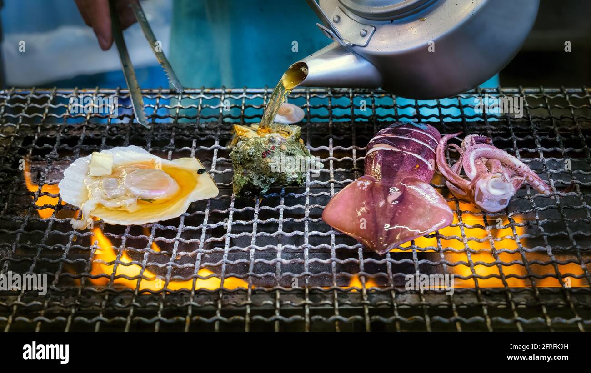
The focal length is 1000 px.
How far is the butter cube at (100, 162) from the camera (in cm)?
92.4
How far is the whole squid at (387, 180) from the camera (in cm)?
87.3
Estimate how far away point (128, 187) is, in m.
0.918
